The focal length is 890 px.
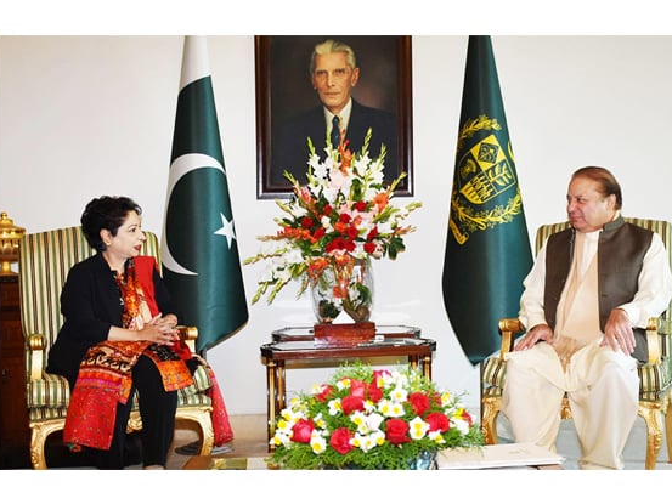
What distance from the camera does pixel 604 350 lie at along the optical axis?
378 centimetres

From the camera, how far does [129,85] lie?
499 centimetres

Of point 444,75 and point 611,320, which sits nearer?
point 611,320

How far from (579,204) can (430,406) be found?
79.5 inches

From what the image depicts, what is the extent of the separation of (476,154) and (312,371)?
60.1 inches

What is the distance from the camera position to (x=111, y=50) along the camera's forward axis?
196 inches

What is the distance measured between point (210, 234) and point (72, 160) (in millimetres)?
993

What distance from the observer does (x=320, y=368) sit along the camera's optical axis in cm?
506

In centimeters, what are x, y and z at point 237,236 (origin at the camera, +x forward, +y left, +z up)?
(499, 55, 9)

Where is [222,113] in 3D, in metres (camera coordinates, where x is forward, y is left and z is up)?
(5.01, 0.64, 0.78)

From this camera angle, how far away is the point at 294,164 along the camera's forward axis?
499cm

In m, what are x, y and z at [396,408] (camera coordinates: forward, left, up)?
(2.32, -0.16, -0.41)

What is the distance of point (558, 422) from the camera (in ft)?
12.6

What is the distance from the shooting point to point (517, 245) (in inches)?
186

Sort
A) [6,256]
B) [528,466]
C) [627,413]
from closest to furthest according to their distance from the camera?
[528,466]
[627,413]
[6,256]

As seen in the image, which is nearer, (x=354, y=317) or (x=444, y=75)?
(x=354, y=317)

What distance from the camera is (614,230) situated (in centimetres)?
412

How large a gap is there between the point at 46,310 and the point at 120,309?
0.43m

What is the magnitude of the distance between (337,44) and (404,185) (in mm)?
883

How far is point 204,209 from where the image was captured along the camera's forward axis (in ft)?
15.2

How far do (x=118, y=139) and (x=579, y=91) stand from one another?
2.64 meters

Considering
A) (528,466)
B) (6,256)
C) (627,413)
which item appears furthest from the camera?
(6,256)
